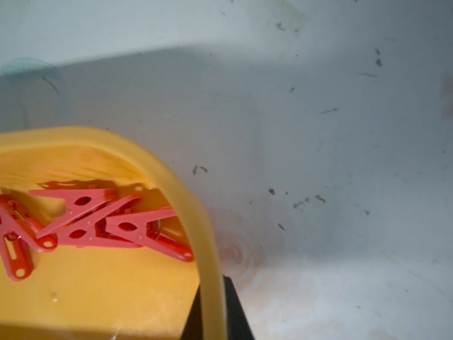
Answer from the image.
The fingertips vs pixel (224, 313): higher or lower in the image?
The fingertips are higher in the image.
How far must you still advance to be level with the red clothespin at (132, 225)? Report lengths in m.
Around 0.027 metres forward.
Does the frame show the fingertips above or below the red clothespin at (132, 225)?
In the frame, the fingertips are below the red clothespin at (132, 225).
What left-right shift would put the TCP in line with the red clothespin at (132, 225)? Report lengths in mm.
48 millimetres left or so.
